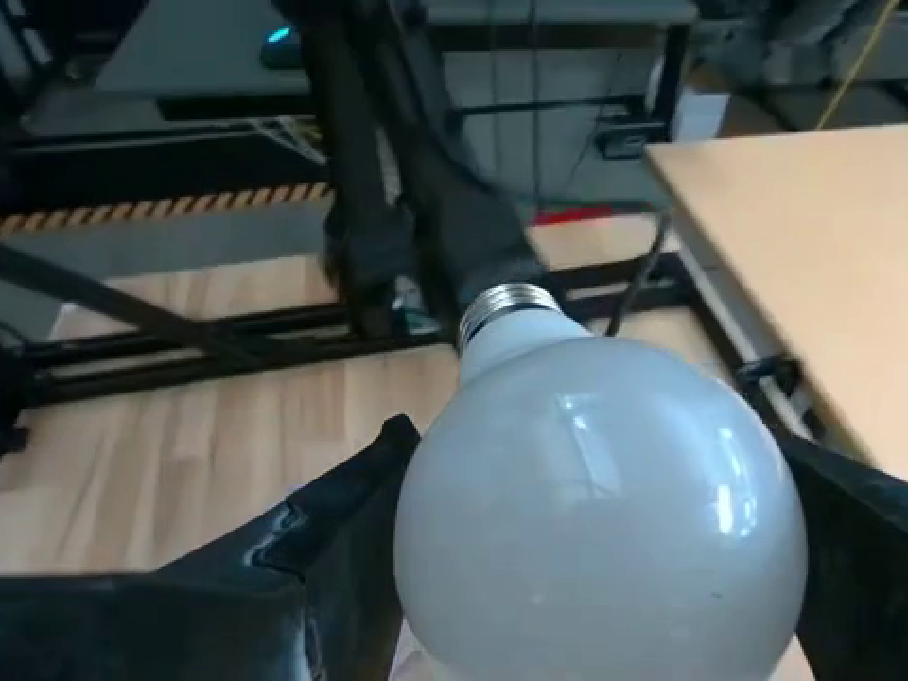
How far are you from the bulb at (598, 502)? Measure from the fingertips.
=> 1.4 in
